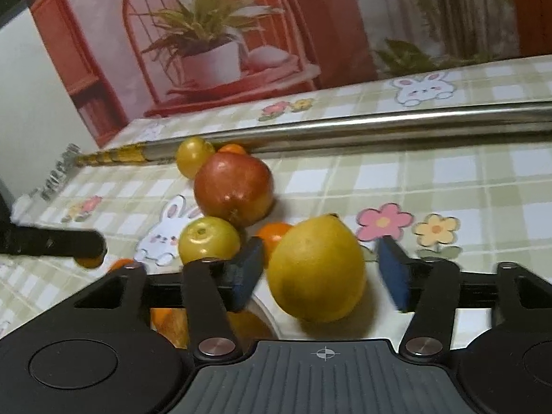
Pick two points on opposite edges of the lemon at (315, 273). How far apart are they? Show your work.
Physical size ≈ 5.9 cm
Endpoints: (305, 219), (325, 323)
Size in pixels = √((325 - 305)² + (323 - 219)²) = 106 px
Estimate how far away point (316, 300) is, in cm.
17.1
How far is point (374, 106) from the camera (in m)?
0.399
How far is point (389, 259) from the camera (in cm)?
11.7
